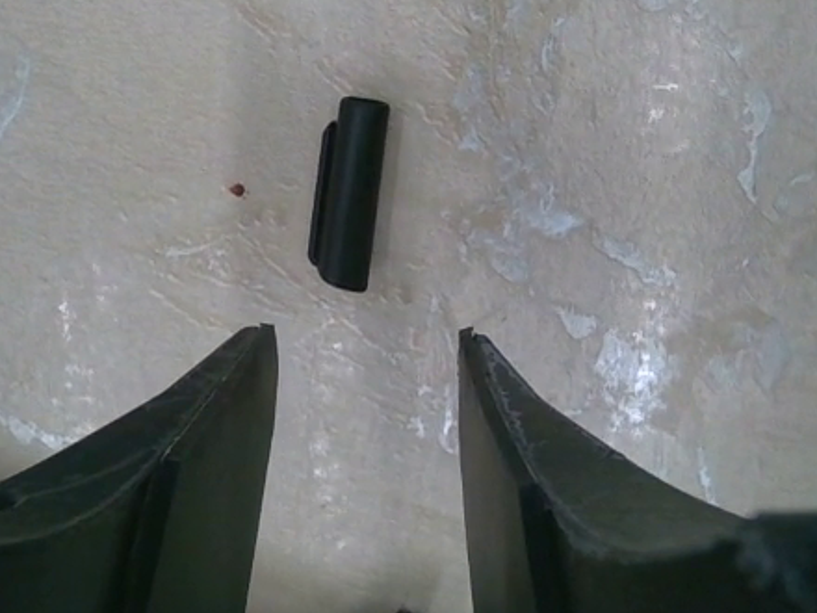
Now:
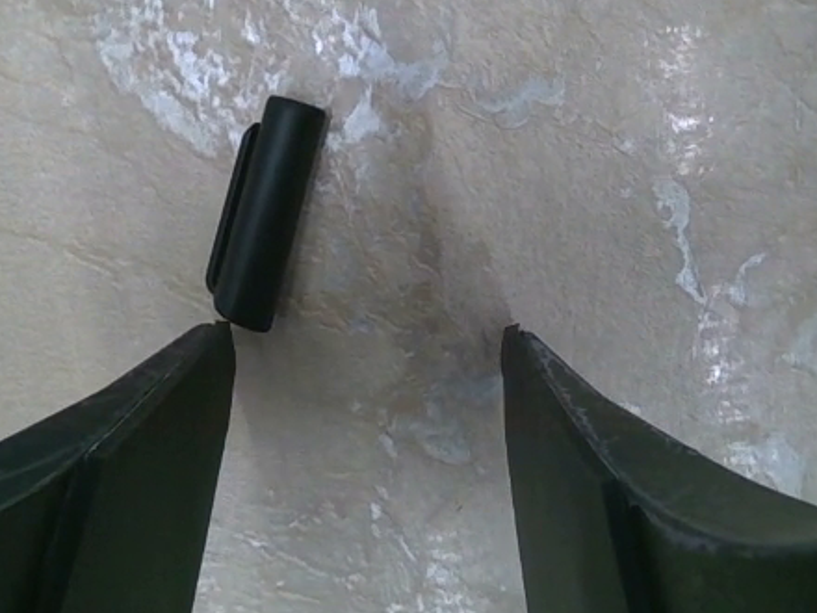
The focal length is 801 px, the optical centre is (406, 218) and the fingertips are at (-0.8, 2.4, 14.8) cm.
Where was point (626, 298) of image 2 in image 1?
[694, 180]
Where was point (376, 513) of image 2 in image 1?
[434, 306]
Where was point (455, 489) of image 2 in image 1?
[506, 302]
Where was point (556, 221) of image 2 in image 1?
[658, 99]
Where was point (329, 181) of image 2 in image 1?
[481, 12]
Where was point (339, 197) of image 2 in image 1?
[488, 28]
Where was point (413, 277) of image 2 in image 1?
[527, 113]
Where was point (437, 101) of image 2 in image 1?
out of view
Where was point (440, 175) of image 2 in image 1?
[577, 33]
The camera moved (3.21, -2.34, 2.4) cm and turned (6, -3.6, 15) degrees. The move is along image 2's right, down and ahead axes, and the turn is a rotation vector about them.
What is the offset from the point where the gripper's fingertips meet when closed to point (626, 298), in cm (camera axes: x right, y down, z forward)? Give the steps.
Same point in image 1: (694, 180)
Lens distortion: small
With the camera's turn undone = (694, 180) rotated by (-6, 3.6, -15) degrees = (741, 182)
Shift in y = 182 - 298 = -116 px
Pixels from centre = 182 - 218 = -36 px
Depth = (focal length * move down - pixels from centre * move ahead) / shift = (801 * (-2.34) - (-36) * 2.4) / (-116) = (-1874.34 - (-86.4)) / (-116) = -1787.94 / (-116) = 15.4 cm
Right of the camera = (x - centre x) * depth / focal length = (626 - 406) * 15.4 / 801 = 4.2 cm
Down from the camera = (y - centre y) * depth / focal length = (298 - 218) * 15.4 / 801 = 1.5 cm
Offset = (right, down, depth) - fingertips = (4.2, 1.5, 15.4) - (-0.8, 2.4, 14.8) = (5.0, -0.9, 0.6) cm
Would closing now pinch that exact spot? no
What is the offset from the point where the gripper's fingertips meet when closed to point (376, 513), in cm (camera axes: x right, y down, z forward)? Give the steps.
Same point in image 1: (434, 306)
Lens distortion: small
With the camera's turn undone = (434, 306) rotated by (-6, 3.6, -15) degrees = (518, 375)
Shift in x = 518 - 376 = 142 px
Pixels from centre = 518 - 406 = 112 px
Depth = (focal length * move right - pixels from centre * move ahead) / shift = (801 * 3.21 - 112 * 2.4) / 142 = (2571.21 - 268.8) / 142 = 2302.41 / 142 = 16.2 cm
Right of the camera = (x - centre x) * depth / focal length = (376 - 406) * 16.2 / 801 = -0.6 cm
Down from the camera = (y - centre y) * depth / focal length = (513 - 218) * 16.2 / 801 = 6.0 cm
Offset = (right, down, depth) - fingertips = (-0.6, 6.0, 16.2) - (-0.8, 2.4, 14.8) = (0.2, 3.6, 1.4) cm
Would closing now pinch that exact spot? no
